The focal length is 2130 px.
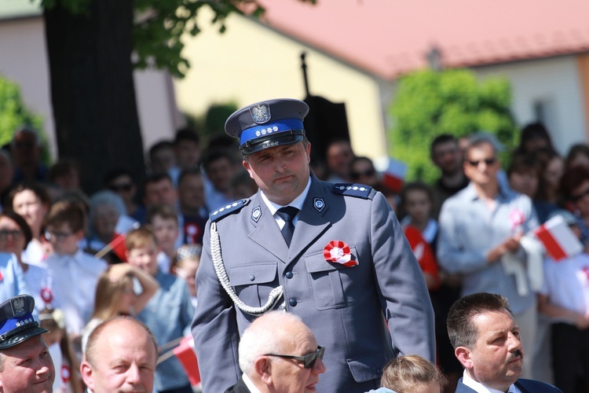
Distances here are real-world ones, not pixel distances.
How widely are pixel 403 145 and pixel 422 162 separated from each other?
198 cm

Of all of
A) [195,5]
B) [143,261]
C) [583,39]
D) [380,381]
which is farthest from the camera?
[583,39]

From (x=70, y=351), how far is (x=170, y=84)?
3939 centimetres

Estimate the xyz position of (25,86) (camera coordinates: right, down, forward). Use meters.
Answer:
(-6.31, -2.57, 50.00)

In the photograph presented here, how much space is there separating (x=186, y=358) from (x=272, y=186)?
4532 mm

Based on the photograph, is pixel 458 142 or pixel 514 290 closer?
pixel 514 290

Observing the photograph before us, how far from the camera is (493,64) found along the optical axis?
59.5 meters

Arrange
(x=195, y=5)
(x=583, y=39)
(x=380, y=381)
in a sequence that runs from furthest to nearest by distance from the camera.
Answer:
(x=583, y=39) → (x=195, y=5) → (x=380, y=381)

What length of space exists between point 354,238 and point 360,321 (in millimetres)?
353

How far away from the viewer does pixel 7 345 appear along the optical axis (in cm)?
909

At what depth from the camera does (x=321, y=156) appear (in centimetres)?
2067

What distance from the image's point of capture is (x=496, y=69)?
6022 centimetres

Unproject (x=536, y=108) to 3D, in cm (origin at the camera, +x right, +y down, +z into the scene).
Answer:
(724, -264, 6372)

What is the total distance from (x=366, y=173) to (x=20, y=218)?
206 inches

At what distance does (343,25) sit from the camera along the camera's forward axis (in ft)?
213

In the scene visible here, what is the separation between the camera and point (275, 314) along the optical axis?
26.6 ft

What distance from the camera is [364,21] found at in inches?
2562

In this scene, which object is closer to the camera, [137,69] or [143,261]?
[143,261]

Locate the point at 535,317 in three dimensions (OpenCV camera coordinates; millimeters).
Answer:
(1881, 939, 16609)

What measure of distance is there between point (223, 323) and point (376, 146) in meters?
51.3

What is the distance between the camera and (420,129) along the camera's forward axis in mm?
47125

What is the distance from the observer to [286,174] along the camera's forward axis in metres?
9.00

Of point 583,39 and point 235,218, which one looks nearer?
point 235,218
